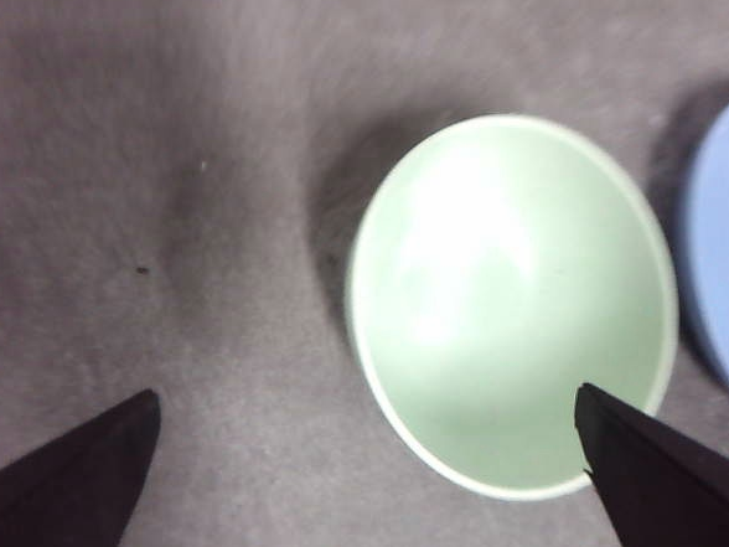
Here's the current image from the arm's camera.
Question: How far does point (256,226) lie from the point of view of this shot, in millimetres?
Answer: Approximately 228 millimetres

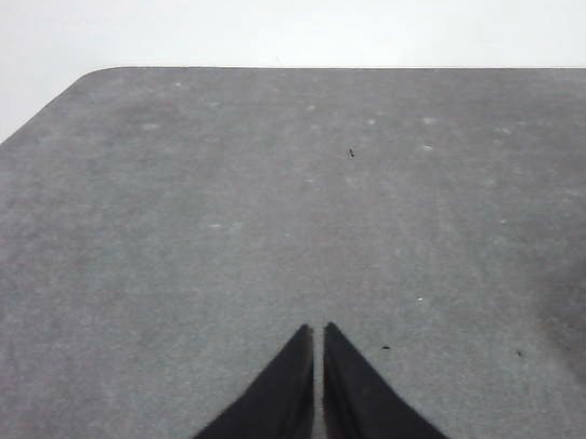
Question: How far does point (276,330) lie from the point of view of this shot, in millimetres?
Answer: Approximately 282 millimetres

